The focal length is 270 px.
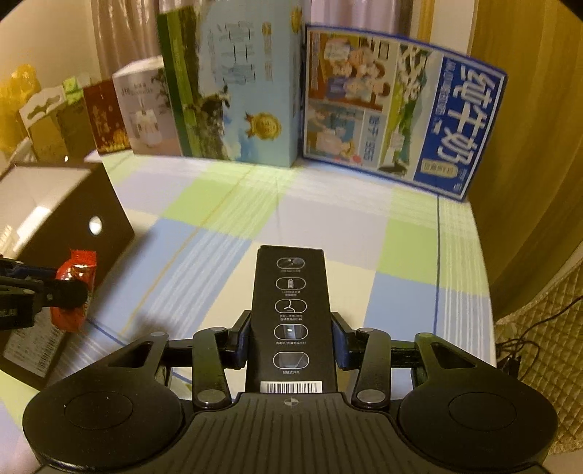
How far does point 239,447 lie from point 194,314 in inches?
9.15

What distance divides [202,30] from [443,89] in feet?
1.093

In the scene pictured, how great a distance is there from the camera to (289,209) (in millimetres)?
357

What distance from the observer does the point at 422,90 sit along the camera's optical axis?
0.938 ft

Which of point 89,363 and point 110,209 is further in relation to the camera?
point 110,209

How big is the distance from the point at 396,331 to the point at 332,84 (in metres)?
0.329

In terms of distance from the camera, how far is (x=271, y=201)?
369mm

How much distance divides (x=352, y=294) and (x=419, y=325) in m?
0.078

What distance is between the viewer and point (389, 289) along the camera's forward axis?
0.904 ft

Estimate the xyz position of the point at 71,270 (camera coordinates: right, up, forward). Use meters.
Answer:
(-0.159, -0.014, 0.150)

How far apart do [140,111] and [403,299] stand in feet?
1.677

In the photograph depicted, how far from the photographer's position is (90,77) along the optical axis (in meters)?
0.873

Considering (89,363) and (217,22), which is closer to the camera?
(89,363)

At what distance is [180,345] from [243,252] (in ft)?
0.739

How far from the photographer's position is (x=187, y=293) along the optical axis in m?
0.272

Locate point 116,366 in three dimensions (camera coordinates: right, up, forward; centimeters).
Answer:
(-5.3, -3.5, 6.4)

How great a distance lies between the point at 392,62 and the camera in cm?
27.5

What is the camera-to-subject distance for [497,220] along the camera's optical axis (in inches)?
18.96

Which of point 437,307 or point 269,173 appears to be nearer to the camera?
point 437,307

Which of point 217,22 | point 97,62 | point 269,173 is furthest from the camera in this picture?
point 97,62

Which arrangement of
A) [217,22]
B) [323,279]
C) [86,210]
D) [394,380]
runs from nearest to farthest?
[323,279] < [394,380] < [86,210] < [217,22]

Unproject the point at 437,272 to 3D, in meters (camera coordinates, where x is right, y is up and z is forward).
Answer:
(0.172, -0.025, 0.290)

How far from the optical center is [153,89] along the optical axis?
1.159 feet
